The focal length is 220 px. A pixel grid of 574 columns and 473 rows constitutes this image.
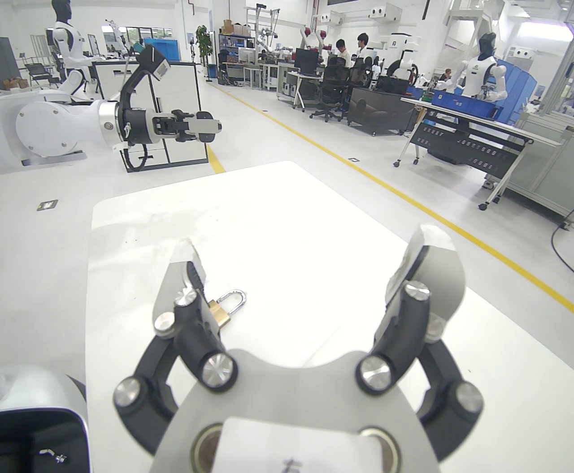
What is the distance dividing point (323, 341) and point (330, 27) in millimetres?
8750

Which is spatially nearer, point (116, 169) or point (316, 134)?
point (116, 169)

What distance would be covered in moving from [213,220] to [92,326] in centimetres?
28.8

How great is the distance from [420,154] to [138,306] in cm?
399.6

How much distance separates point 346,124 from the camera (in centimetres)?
467.1

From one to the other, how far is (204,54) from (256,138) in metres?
4.686

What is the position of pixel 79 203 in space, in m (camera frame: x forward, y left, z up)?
(1.712, 1.786, 0.202)

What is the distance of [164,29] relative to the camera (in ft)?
17.554

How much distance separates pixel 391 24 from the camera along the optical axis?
5.335m

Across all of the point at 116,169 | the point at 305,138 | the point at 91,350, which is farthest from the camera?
the point at 305,138

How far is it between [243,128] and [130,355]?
12.622 feet

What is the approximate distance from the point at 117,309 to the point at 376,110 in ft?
15.817

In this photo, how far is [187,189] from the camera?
1.974 feet

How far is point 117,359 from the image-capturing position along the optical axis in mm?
271

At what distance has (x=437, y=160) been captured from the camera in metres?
3.196

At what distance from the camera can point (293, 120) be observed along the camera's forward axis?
436.0 cm

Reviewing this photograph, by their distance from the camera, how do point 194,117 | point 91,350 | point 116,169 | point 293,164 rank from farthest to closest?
1. point 116,169
2. point 293,164
3. point 194,117
4. point 91,350

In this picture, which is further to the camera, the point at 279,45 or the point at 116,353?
the point at 279,45

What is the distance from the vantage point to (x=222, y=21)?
5592 millimetres

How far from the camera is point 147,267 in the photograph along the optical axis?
0.388 meters

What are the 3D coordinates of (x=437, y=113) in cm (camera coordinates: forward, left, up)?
(249.3, -180.7, 137.7)

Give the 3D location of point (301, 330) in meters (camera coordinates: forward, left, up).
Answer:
(0.317, -0.021, -0.154)

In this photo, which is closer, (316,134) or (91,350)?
(91,350)
